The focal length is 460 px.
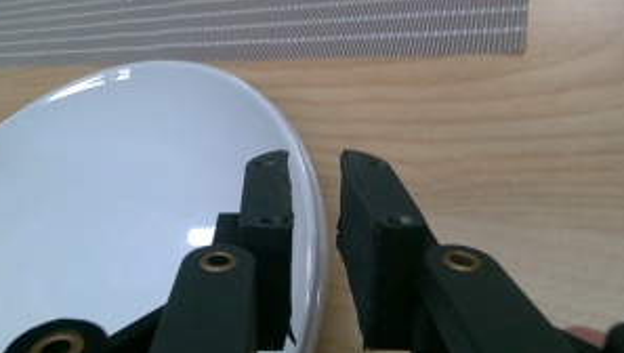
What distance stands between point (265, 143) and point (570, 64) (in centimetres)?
11.6

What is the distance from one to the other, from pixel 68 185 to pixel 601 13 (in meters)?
0.232

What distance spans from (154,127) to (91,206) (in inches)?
1.79

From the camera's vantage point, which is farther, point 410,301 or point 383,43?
point 383,43

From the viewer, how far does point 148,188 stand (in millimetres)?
190

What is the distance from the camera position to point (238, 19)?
0.251m

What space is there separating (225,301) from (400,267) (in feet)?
0.097

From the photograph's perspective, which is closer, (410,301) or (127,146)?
(410,301)

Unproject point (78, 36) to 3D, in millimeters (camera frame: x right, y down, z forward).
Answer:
(-161, -96, 299)

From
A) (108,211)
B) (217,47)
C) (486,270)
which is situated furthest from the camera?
(217,47)

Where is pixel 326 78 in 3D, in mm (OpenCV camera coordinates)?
(6, -44, 207)

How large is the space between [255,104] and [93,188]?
0.087 metres

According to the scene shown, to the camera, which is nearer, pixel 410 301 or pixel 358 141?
pixel 410 301

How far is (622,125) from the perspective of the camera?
0.509 feet

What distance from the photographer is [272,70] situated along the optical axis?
8.69 inches

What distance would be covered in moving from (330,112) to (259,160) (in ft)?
0.337

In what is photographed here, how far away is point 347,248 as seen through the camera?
0.092 metres

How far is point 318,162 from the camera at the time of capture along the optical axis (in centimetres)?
18.4

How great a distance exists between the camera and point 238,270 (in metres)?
0.068

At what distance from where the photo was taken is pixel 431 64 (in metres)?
0.193

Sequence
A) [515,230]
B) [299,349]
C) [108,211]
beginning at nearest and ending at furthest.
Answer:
[299,349], [515,230], [108,211]

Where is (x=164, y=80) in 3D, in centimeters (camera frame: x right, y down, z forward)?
(-6.4, -4.1, 19.2)

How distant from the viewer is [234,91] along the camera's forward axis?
0.176 metres
